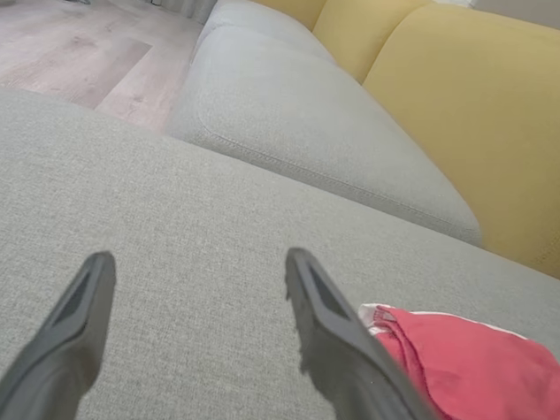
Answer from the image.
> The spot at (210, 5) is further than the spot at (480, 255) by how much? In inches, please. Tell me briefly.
The spot at (210, 5) is farther by 112.2 inches.
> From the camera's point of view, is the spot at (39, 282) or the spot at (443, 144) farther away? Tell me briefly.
That would be the spot at (443, 144).
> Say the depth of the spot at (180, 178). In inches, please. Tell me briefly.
It's roughly 15.5 inches from the lens.
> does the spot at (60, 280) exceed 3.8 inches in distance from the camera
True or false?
true
